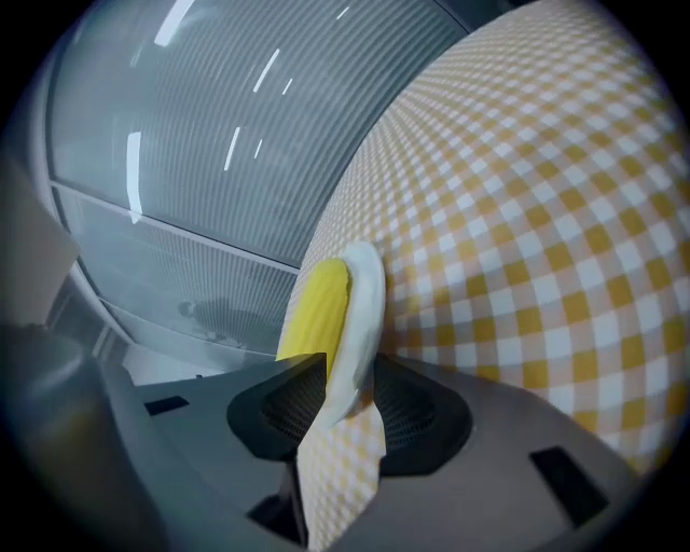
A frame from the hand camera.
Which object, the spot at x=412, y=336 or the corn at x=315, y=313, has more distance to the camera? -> The corn at x=315, y=313
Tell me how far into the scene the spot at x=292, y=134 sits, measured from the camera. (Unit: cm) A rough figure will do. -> ~34 centimeters
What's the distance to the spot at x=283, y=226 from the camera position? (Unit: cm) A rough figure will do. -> ~54 centimeters
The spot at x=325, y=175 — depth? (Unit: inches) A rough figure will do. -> ~17 inches
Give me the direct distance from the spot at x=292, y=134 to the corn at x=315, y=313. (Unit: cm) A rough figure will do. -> ~48 centimeters
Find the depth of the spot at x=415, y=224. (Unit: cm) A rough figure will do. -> ~12 centimeters
